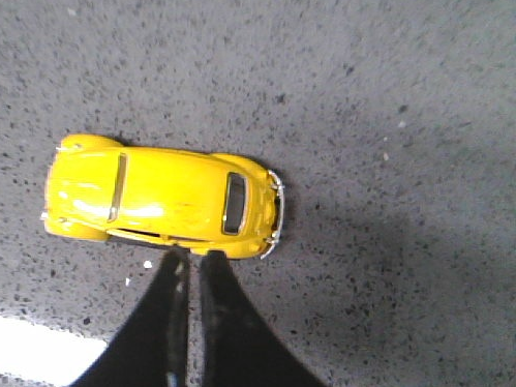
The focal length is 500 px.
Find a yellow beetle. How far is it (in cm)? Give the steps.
Location: (200, 202)
Endpoints: (47, 181), (282, 214)
Size in the image = sqrt((282 - 47)^2 + (214 - 181)^2) = 237 px
Real size: about 10.9 cm
Depth = focal length * real size / size in the image = 500 * 10.9 / 237 = 23.0 cm
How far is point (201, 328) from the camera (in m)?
0.088
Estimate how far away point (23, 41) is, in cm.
26.7
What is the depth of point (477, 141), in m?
0.249
